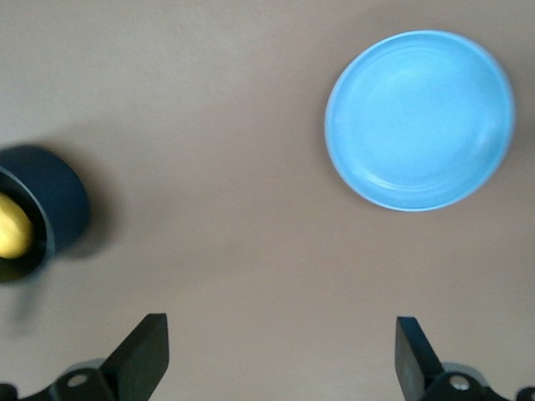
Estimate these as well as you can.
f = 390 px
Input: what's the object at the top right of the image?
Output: a round blue plate
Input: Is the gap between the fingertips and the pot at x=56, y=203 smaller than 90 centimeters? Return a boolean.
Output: true
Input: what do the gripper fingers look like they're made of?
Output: They look like black plastic, with what seem to be metal screws.
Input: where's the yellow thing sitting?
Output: inside the dark blue container
